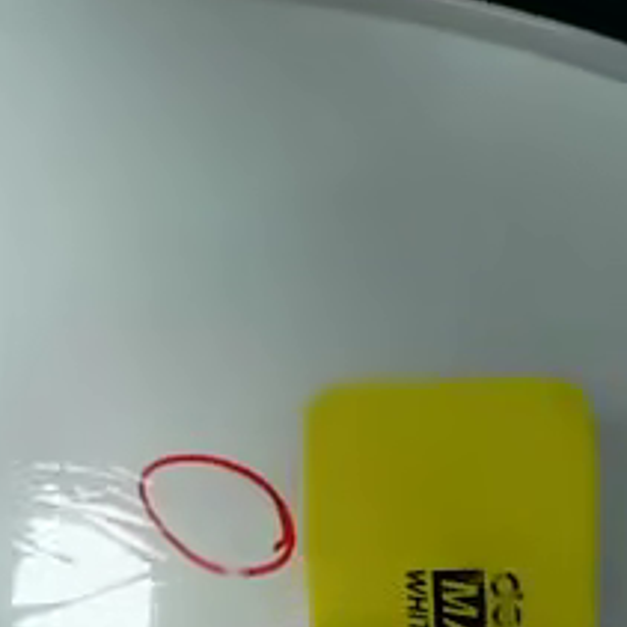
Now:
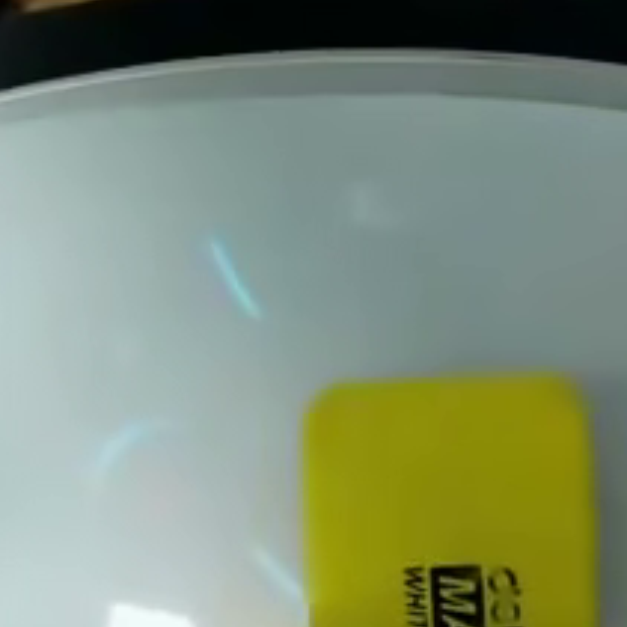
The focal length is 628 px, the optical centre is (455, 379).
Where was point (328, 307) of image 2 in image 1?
[138, 143]
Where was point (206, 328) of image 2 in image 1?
[58, 149]
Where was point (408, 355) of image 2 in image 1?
[178, 183]
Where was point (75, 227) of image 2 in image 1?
[2, 70]
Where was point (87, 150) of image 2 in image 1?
[28, 14]
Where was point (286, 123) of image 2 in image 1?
[161, 10]
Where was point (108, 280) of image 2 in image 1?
[9, 110]
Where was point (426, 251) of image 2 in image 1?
[217, 111]
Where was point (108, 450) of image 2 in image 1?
out of view
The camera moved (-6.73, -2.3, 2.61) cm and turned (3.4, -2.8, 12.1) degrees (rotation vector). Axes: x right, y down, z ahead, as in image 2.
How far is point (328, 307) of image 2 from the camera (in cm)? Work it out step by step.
In image 1: (138, 143)
Lens distortion: too large to triangulate
Depth ≈ 13.9 cm
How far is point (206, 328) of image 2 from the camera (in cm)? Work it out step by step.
In image 1: (58, 149)
Lens distortion: too large to triangulate
Depth ≈ 13.9 cm
